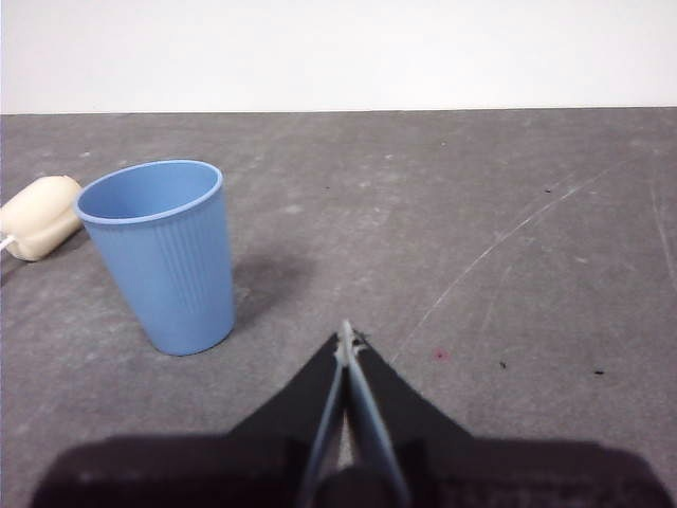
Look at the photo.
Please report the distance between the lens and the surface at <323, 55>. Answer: About 710 mm
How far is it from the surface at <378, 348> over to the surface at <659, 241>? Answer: About 250 mm
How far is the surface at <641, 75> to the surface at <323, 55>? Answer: About 441 mm
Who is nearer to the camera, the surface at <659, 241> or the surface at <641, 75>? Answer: The surface at <659, 241>
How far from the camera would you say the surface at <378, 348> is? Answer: About 303 mm
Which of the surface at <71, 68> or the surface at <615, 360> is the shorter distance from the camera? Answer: The surface at <615, 360>
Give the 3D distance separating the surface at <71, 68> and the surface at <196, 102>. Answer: About 216 mm
